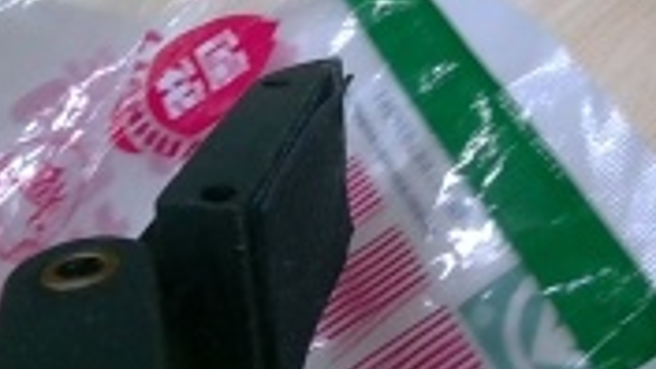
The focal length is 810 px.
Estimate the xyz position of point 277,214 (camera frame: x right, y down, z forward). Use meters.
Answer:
(-0.004, 0.003, 0.077)

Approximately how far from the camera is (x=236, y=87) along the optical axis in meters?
0.13

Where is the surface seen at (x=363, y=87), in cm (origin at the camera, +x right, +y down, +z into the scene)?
(0.6, -1.4, 12.2)

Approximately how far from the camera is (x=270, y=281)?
75 millimetres

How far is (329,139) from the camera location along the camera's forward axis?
93mm

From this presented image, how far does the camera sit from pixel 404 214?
0.11m

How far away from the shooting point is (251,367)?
7.6 centimetres

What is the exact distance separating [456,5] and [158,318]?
74mm

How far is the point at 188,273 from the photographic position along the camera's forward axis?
0.246 feet

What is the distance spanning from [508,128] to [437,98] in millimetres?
11

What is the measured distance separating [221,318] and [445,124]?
5.1 cm

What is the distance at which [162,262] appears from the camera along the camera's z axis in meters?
0.07

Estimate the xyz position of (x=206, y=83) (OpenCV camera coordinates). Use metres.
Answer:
(-0.018, -0.016, 0.132)

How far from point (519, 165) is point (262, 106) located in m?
0.04

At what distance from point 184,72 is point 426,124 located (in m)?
0.04

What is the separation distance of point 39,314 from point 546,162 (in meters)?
0.07

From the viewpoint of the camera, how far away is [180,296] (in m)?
0.08

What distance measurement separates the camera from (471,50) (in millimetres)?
118
